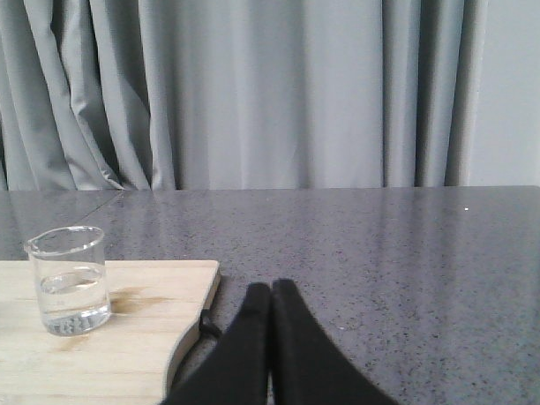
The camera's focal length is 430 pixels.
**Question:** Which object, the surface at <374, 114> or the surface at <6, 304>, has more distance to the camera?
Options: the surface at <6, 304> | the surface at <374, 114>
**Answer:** the surface at <374, 114>

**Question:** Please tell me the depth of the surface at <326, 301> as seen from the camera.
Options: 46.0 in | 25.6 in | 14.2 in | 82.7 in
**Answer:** 14.2 in

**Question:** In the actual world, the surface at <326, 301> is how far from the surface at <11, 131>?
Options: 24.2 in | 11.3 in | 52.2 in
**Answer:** 24.2 in

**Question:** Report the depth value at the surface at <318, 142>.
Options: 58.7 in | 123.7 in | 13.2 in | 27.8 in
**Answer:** 27.8 in

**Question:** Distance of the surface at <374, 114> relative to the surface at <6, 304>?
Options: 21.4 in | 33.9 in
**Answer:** 21.4 in

